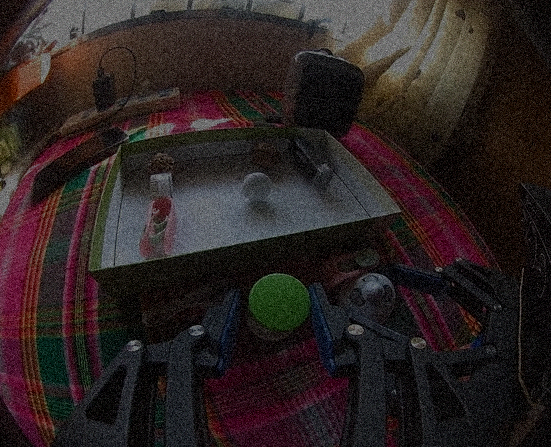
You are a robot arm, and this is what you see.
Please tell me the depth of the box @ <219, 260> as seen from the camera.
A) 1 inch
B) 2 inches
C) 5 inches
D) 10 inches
C
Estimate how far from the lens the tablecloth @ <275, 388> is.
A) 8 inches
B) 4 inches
B
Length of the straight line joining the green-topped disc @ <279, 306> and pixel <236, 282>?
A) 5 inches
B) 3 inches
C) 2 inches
C
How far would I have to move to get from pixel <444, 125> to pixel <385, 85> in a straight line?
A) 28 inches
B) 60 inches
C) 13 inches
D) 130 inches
C
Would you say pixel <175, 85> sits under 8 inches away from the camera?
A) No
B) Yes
A
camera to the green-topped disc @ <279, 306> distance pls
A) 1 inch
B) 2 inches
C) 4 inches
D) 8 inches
C
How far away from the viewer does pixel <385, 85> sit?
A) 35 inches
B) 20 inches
B
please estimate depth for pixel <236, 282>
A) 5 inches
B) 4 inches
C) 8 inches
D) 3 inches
A
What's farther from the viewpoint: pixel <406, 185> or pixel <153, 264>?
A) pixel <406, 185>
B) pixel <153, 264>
A
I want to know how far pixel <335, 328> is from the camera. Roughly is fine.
3 inches.
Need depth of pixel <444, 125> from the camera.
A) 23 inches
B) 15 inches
A
